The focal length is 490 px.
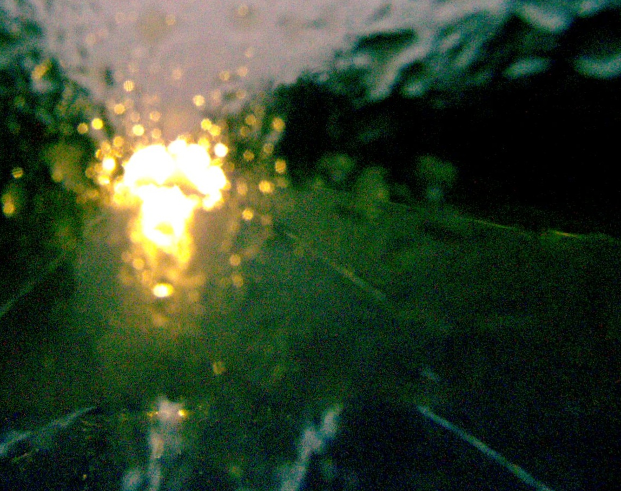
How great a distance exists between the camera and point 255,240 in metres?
9.72

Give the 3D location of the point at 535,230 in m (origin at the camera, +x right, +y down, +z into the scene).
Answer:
(3.97, -0.38, 10.81)

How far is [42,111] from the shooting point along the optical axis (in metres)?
14.8

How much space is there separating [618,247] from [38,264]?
9.16 metres

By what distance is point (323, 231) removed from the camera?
10712 millimetres

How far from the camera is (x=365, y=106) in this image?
28.0 m

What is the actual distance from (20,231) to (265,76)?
48.2 m

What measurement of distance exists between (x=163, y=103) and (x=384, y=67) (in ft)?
93.6

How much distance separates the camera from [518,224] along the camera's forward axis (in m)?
11.5

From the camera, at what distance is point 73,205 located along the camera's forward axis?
48.9ft

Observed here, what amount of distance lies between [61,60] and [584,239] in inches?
2858

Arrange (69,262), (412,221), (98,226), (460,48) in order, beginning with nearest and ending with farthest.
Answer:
(69,262) < (98,226) < (412,221) < (460,48)

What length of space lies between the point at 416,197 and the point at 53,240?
12.5 m

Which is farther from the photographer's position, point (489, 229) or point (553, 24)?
point (553, 24)

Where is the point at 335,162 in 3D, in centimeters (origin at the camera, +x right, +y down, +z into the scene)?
(127, -497, 3067)

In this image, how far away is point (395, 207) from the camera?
48.9 ft

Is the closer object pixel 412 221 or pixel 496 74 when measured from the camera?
pixel 412 221

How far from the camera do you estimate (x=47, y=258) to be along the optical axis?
7487mm

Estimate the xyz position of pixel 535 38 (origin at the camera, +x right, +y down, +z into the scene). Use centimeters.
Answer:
(702, -677, 1765)

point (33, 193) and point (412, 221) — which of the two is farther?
point (33, 193)

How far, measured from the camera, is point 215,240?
30.8ft

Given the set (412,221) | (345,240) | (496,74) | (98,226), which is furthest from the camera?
(496,74)

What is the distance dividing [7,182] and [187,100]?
61.2 ft
